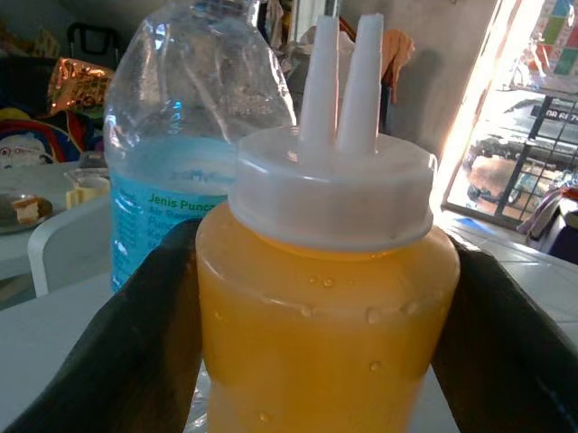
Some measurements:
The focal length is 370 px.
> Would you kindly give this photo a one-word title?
Condiment
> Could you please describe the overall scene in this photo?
A squeeze bottle of orange liquid with a white cap and two pointed nozzles is held up close between the dark fingers of a gripper. Behind it are a clear plastic bottle with a blue label and a pale table surface. The background is cluttered, with a bright opening and a metal grille on the right.
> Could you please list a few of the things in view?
Squeeze bottle, clear plastic bottle, table, chair, metal grille
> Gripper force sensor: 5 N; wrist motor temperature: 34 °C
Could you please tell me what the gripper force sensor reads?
The gripper force sensor reads 5 N.
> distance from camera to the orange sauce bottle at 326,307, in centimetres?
5.6 centimetres
